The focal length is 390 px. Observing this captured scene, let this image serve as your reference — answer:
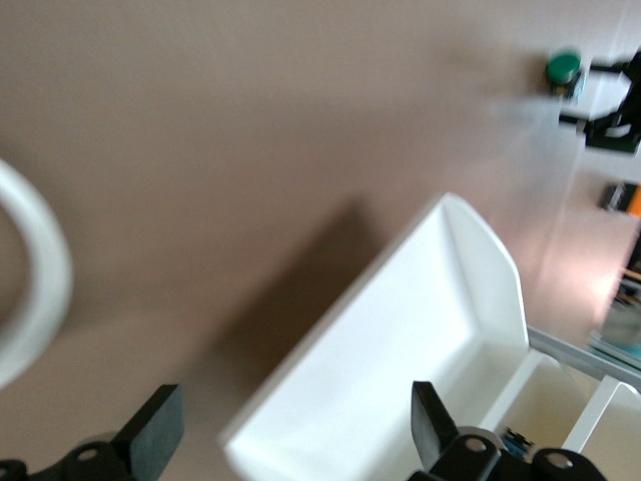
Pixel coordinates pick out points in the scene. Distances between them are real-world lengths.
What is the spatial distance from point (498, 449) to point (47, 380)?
0.262 metres

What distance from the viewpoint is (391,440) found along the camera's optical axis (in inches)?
15.24

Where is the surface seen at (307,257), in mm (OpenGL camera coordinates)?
(-14, -11, -351)

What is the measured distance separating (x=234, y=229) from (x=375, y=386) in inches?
7.34

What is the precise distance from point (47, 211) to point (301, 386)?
196mm

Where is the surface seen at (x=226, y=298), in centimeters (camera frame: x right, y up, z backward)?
(-7.7, -4.2, -30.9)

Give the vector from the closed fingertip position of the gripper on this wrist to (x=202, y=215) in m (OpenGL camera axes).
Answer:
(-0.074, 0.082, -0.107)

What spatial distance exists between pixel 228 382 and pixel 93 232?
17.9 cm

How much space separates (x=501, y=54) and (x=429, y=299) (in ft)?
0.972

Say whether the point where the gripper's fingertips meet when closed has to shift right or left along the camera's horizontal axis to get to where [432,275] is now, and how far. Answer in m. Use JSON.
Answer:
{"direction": "right", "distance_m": 0.106}

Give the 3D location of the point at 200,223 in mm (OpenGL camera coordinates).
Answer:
(-86, 15, -273)

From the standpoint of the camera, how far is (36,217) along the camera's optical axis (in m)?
0.202

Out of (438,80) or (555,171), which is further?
(555,171)

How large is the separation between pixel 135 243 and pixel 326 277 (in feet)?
0.594

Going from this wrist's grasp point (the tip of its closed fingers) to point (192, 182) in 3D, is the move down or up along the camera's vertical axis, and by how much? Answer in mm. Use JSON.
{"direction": "up", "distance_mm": 104}

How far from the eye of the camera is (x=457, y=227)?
1.084 ft

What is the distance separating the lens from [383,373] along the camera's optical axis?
348 mm

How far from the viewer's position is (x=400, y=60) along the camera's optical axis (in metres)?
0.340

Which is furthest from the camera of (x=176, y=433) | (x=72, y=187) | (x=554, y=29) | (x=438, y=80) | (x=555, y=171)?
(x=555, y=171)

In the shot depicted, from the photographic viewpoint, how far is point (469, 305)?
40.6 cm

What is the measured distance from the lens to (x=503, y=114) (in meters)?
0.484

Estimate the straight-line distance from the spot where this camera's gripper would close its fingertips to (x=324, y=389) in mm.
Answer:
147

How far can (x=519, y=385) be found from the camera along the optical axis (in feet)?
1.292

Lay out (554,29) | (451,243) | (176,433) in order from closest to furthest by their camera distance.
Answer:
(176,433), (451,243), (554,29)

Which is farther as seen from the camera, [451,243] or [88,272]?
[451,243]

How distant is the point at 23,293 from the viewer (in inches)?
8.47

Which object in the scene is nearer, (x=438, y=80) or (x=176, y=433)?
(x=176, y=433)
